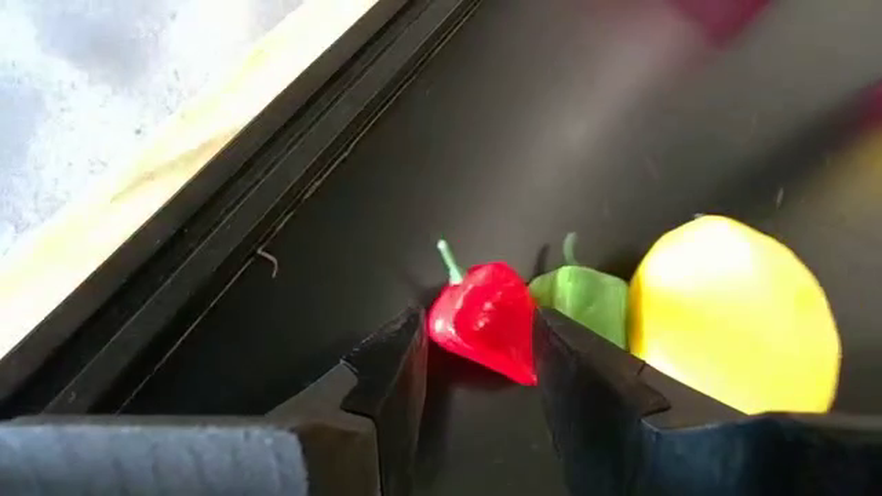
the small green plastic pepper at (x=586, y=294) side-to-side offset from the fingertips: right by 3.0 cm
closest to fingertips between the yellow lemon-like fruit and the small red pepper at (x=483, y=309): the small red pepper
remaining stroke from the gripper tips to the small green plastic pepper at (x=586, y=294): 1.8 cm
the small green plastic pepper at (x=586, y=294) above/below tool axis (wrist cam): up by 0.1 cm
